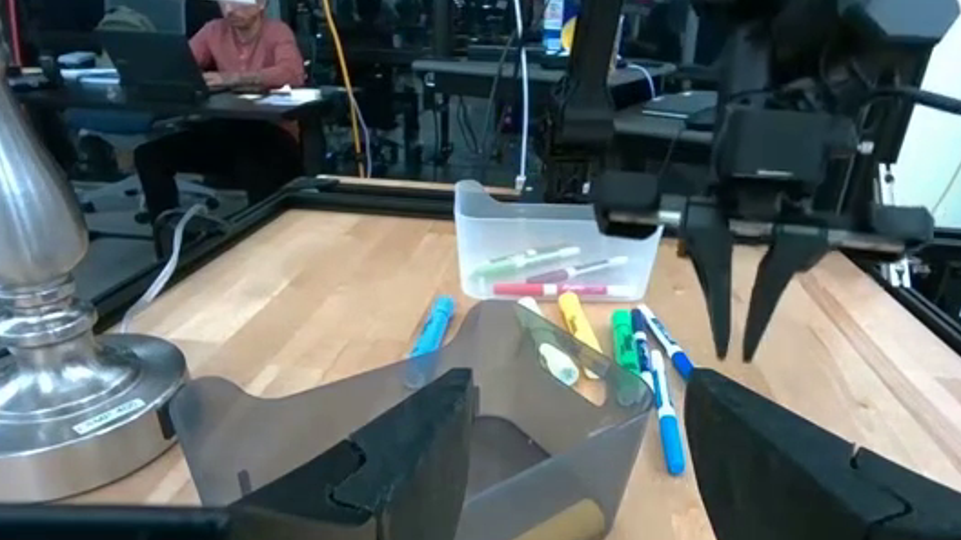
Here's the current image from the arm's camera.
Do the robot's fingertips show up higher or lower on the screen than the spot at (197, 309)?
lower
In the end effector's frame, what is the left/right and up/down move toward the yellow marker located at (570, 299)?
right 3.7 cm; down 13.1 cm
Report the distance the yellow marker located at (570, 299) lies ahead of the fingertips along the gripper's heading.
about 40.1 cm
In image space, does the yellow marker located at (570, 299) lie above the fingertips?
yes
